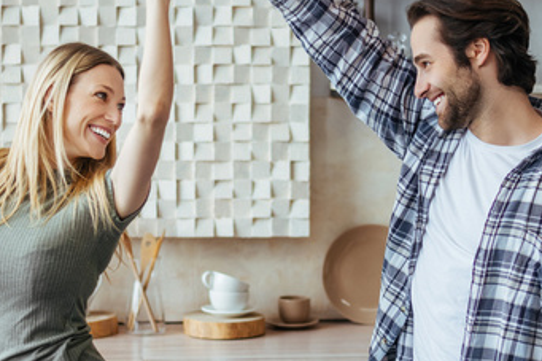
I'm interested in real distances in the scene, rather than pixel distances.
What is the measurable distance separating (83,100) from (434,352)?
798 mm

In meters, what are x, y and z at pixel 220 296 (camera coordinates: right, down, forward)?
(-0.14, 0.33, 3.20)

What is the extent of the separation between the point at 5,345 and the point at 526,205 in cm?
97

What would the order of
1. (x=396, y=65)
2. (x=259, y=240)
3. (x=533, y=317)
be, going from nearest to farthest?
(x=533, y=317) < (x=396, y=65) < (x=259, y=240)

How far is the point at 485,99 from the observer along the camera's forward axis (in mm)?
2054

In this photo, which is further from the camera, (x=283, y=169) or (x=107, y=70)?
(x=283, y=169)

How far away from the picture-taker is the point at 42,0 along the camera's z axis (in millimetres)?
3257

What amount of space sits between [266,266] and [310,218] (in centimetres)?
20

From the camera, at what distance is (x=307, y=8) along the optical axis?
7.54 ft

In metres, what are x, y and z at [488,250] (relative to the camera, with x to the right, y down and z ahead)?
(0.37, 0.12, 1.96)

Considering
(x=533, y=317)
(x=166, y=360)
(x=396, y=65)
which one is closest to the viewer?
(x=533, y=317)

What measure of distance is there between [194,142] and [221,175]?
12cm

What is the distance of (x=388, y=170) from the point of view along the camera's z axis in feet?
11.3

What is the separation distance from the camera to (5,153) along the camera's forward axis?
230cm

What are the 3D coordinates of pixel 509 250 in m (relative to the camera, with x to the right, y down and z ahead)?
(0.41, 0.12, 1.94)

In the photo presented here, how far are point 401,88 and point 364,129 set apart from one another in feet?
3.68

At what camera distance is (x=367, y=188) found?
344cm

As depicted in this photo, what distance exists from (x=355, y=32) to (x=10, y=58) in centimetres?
130

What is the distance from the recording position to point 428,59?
6.77ft

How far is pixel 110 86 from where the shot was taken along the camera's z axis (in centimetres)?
214

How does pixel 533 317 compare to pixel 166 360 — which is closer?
pixel 533 317

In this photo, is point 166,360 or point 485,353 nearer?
point 485,353

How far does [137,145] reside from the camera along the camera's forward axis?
1958mm
